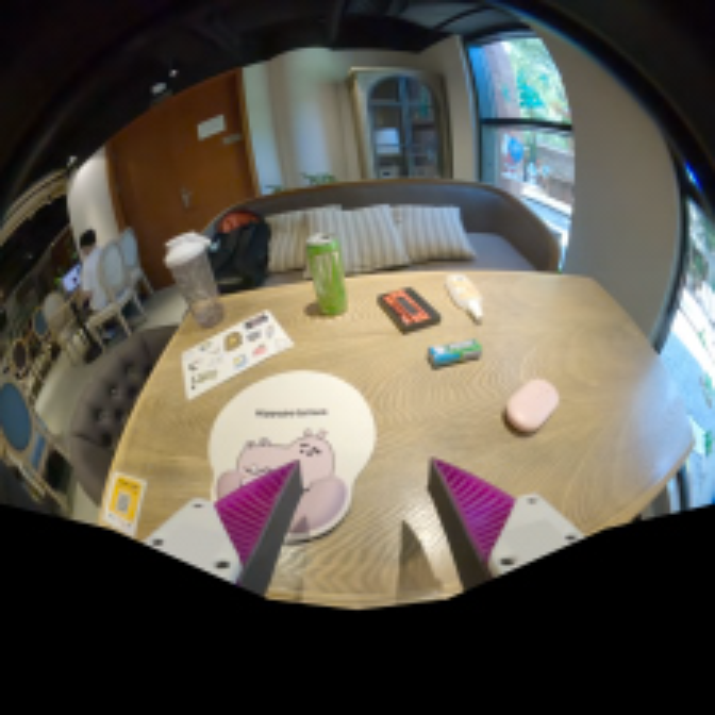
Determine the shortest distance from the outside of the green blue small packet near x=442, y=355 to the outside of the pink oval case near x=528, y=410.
~3.5 inches
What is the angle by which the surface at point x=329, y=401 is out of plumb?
~89 degrees
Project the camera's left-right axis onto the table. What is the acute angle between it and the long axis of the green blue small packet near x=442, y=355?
~7 degrees
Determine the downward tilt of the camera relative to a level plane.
~43 degrees
